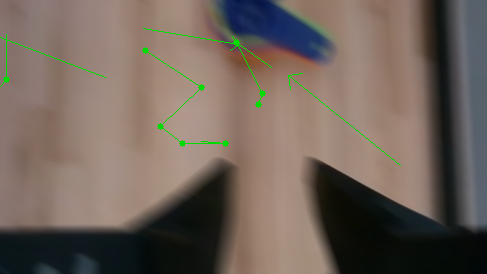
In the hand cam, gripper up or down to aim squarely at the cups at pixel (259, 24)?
up

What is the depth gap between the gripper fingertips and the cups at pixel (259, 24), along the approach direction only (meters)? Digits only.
0.237

